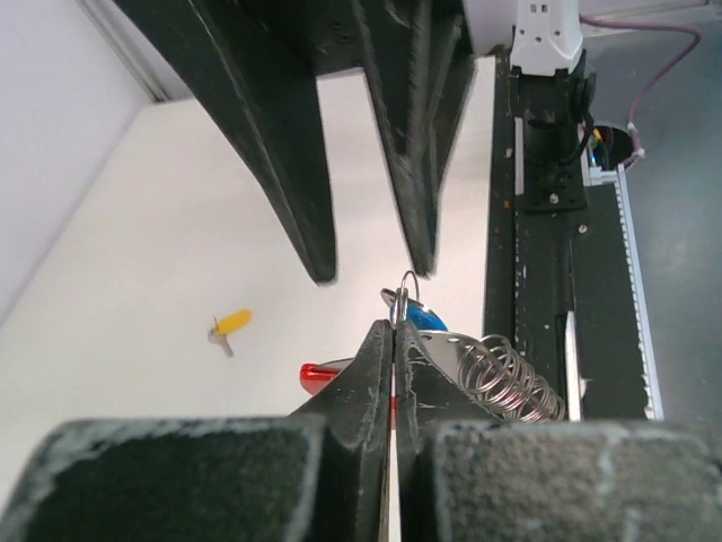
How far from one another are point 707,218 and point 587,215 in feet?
0.406

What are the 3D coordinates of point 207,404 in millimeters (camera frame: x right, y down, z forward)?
(-174, 152, 565)

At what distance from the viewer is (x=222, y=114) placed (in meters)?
0.137

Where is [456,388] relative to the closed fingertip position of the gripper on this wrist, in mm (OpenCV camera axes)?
(8, 4, -58)

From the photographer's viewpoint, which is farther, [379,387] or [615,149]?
[615,149]

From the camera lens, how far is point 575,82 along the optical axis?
0.490 m

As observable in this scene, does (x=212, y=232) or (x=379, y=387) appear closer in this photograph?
(x=379, y=387)

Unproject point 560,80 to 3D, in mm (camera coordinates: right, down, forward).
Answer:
(205, -196, 483)

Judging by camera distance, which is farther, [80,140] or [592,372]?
[80,140]

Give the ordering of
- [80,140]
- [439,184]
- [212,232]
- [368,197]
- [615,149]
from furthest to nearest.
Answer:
[80,140] > [212,232] > [368,197] > [615,149] > [439,184]

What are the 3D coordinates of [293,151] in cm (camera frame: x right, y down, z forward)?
(-2.0, -3.7, 15.1)

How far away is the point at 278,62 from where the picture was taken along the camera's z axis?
0.153m

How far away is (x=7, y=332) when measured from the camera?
741mm

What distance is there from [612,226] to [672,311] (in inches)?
4.64

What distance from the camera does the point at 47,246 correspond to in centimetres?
82.7

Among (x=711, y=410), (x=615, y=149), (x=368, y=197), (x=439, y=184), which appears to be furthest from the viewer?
(x=368, y=197)

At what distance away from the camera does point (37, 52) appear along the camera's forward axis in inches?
32.30

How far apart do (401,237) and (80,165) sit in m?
0.622

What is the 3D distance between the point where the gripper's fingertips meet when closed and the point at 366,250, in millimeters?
476

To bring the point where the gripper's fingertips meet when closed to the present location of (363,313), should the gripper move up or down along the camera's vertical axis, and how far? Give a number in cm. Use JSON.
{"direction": "down", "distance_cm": 3.1}

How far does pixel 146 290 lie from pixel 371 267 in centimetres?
33.0

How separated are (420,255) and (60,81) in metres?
0.933

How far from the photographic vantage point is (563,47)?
45.9 cm

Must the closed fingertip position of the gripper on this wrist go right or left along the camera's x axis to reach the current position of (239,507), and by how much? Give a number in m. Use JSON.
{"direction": "left", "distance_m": 0.018}

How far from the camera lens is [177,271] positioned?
705 mm

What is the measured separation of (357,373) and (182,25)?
0.095m

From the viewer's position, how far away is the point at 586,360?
0.451m
